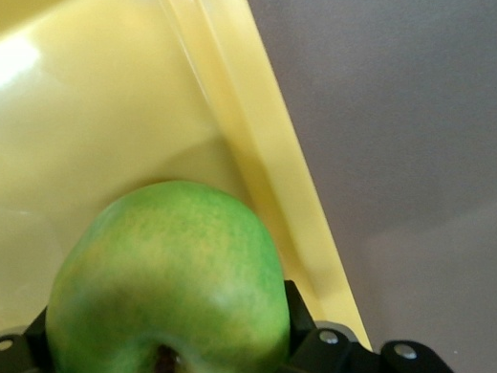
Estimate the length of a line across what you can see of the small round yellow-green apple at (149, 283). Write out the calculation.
Physical span ≈ 7.3 cm
Opposite edges: (54, 283), (283, 283)
Apparent span = 283 - 54 = 229 px
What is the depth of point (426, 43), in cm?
14.5
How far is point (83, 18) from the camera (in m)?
0.131
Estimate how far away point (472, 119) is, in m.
0.158
